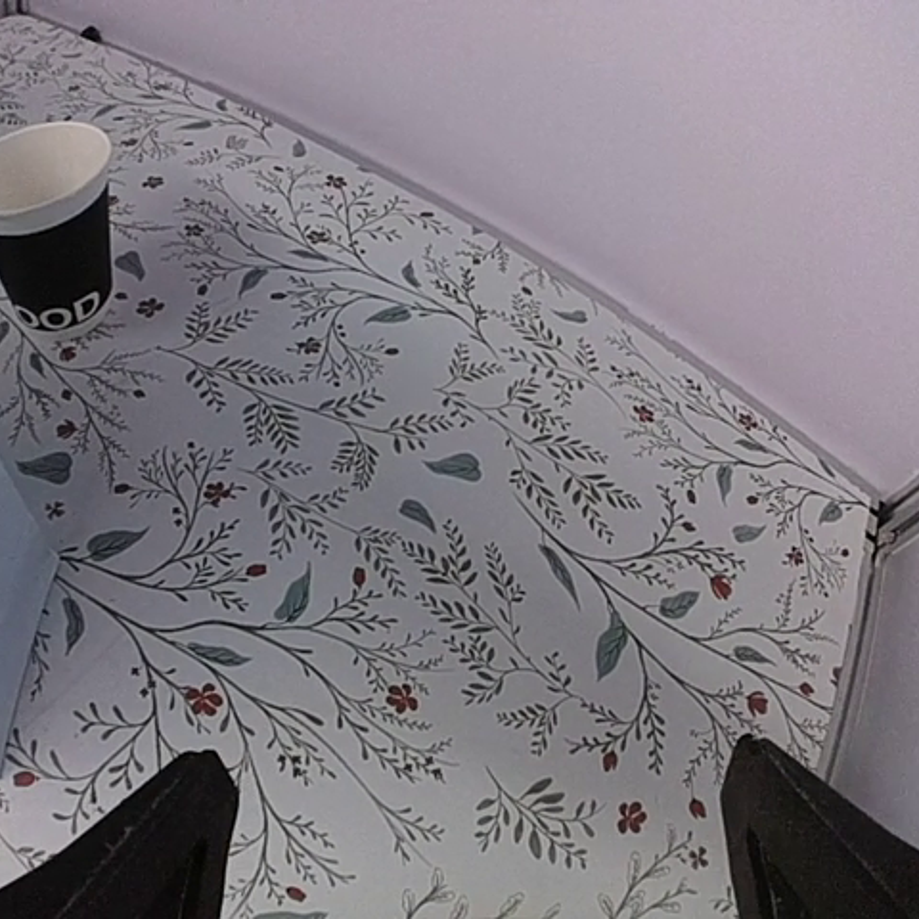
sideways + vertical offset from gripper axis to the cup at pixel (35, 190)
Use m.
0.250 m to the left, then 0.098 m up
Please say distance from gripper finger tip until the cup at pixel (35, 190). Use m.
~0.384 m
